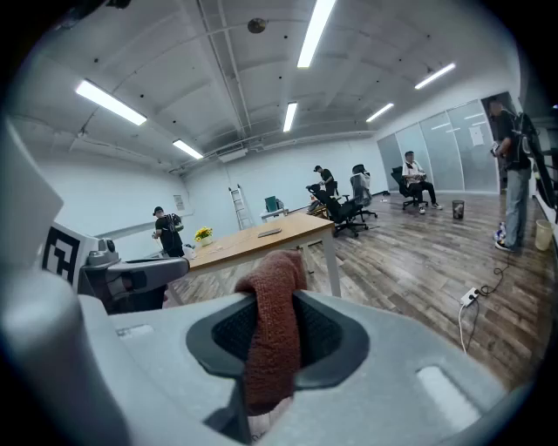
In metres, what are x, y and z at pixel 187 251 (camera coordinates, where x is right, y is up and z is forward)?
(-0.661, -0.188, 0.811)

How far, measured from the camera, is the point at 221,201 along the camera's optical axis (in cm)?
441.8

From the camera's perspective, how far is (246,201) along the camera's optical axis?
4.485 m

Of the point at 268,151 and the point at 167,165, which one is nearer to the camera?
the point at 167,165

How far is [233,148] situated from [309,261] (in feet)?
13.024

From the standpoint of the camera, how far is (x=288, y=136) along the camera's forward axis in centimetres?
398.3

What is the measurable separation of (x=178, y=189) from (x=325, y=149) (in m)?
5.599

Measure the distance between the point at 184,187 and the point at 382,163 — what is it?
8.266m

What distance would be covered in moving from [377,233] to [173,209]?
17.118 ft

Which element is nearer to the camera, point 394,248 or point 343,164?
point 394,248

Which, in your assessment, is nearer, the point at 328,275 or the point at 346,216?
the point at 328,275

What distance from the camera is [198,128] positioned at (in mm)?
2612

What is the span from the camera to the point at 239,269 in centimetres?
217.9

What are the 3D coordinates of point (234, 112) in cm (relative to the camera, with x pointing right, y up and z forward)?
(-109.5, 263.0, 242.7)

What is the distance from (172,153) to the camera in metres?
2.919

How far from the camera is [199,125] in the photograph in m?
2.531

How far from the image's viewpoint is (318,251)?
201.9 centimetres

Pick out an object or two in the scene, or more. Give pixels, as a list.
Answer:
- brown cloth [271, 331]
